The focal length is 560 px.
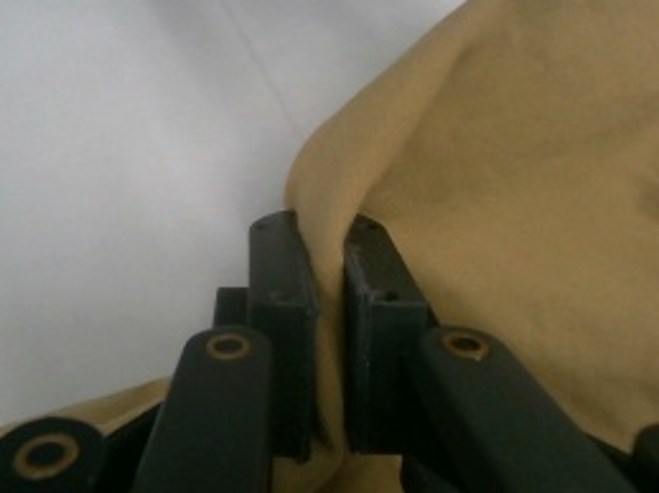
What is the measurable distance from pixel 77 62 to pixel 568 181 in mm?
126

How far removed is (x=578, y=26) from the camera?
0.361 ft

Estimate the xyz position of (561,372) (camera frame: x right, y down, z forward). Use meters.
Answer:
(0.038, 0.021, 0.098)

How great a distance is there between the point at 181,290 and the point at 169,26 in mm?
77

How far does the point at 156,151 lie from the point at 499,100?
0.081 meters

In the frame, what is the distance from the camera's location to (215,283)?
0.416 ft

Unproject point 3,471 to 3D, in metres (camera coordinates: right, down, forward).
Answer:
(-0.032, 0.022, 0.051)

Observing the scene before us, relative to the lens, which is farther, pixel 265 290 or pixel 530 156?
pixel 530 156

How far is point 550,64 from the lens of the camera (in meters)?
0.110

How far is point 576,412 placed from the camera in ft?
0.321

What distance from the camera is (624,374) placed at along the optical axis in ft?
0.323

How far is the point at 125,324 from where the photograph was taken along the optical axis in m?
0.122

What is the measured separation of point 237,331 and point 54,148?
0.093 m

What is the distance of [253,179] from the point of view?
13.5cm

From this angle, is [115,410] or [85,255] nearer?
[115,410]

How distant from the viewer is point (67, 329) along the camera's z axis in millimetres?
121

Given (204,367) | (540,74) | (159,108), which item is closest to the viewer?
(204,367)

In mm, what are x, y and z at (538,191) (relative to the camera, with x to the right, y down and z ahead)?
(41, -11, 115)

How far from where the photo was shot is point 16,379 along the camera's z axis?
11.7 cm

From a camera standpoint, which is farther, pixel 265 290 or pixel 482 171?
pixel 482 171

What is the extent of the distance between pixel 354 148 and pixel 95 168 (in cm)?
7.5

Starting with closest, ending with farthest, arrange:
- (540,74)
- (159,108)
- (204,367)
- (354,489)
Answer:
(204,367), (354,489), (540,74), (159,108)

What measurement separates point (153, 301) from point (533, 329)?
0.079 metres
